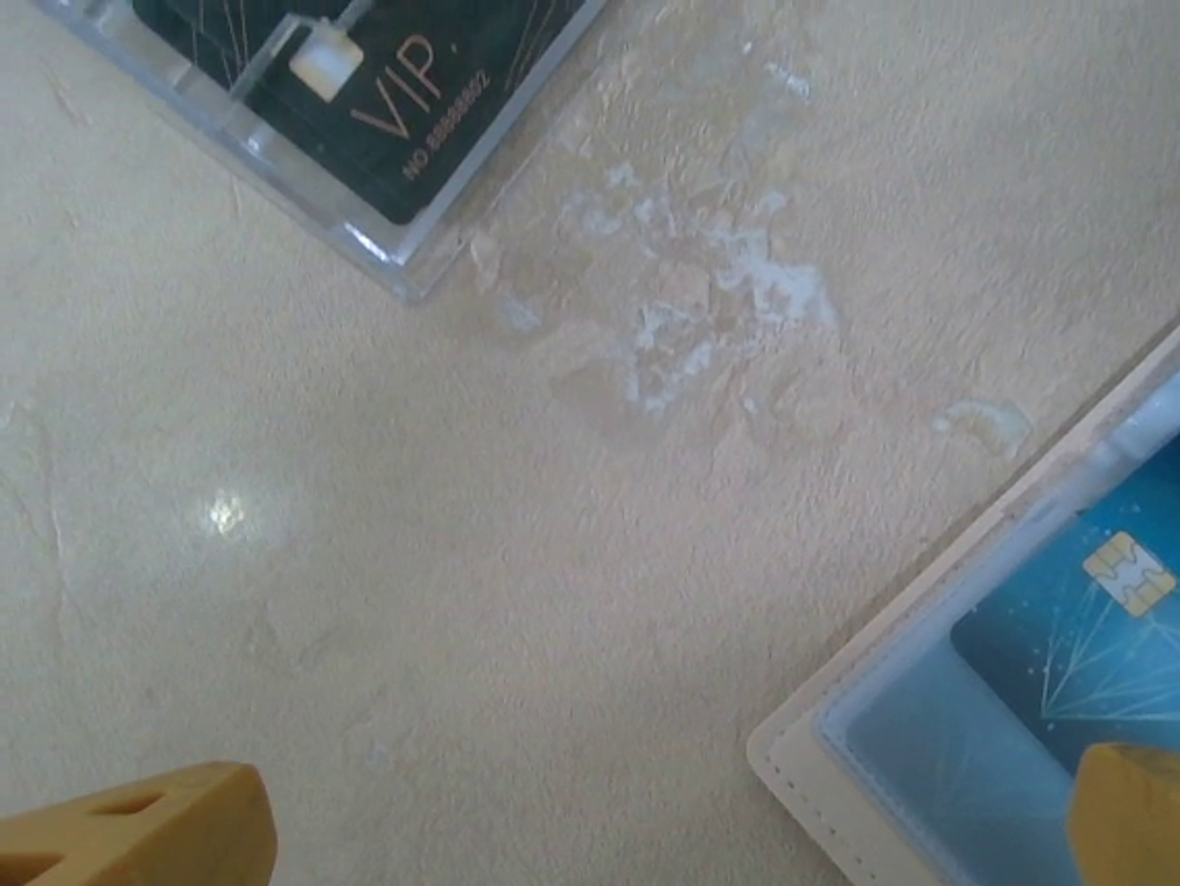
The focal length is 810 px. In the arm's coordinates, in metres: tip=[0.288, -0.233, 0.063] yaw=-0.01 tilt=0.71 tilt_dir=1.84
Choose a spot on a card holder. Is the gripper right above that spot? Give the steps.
Card holder: at (882, 820)
Spot straight below the gripper: (722, 752)
Error right in the picture ≈ 0.026 m
Error up in the picture ≈ -0.010 m
Picture right, in the arm's axes = (cos(yaw), sin(yaw)) = (cos(-0.01), sin(-0.01)) = (1.000, -0.010)
Picture up, in the arm's axes = (-sin(yaw), cos(yaw)) = (0.010, 1.000)
Move = error right × picture right + error up × picture up = 0.026 × (1.000, -0.010) + (-0.010) × (0.010, 1.000) = (0.026, -0.010) m
Goal = tip + move = (0.288, -0.233) + (0.026, -0.010) = (0.314, -0.243) m
Length of the move = √(0.026² + (-0.010)²) = 0.028 m
Lined up (within 0.02 m)? 0.028 ≥ 0.02, so no
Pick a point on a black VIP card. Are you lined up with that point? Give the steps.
Black VIP card: at (384, 94)
Spot straight below the gripper: (722, 752)
Error right in the picture ≈ -0.056 m
Error up in the picture ≈ 0.115 m
Picture right, in the arm's axes = (cos(yaw), sin(yaw)) = (cos(-0.01), sin(-0.01)) = (1.000, -0.010)
Picture up, in the arm's axes = (-sin(yaw), cos(yaw)) = (0.010, 1.000)
Move = error right × picture right + error up × picture up = -0.056 × (1.000, -0.010) + 0.115 × (0.010, 1.000) = (-0.055, 0.116) m
Goal = tip + move = (0.288, -0.233) + (-0.055, 0.116) = (0.233, -0.117) m
Length of the move = √((-0.055)² + 0.116²) = 0.128 m
Lined up (within 0.02 m)? 0.128 ≥ 0.02, so no
